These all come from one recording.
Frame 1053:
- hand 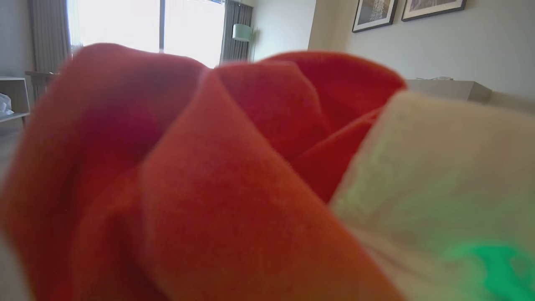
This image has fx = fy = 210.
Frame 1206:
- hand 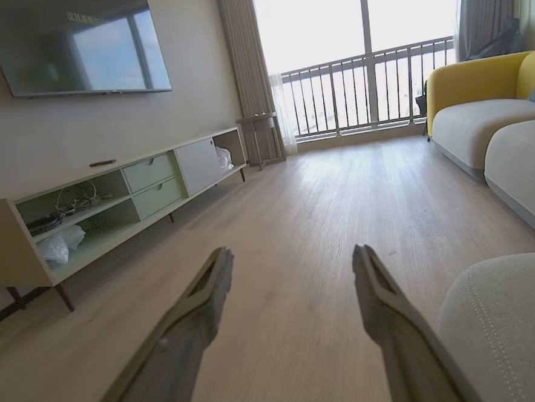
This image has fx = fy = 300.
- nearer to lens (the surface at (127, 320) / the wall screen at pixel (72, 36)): surface at (127, 320)
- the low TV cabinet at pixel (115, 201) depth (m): 1.45
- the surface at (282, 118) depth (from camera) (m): 3.23
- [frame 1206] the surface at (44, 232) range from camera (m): 1.19
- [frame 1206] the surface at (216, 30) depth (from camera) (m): 3.02
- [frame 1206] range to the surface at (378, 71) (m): 3.06
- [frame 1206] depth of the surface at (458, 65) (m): 2.11
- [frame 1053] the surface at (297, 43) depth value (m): 2.16
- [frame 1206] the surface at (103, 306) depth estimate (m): 1.21
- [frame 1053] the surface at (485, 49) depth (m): 1.04
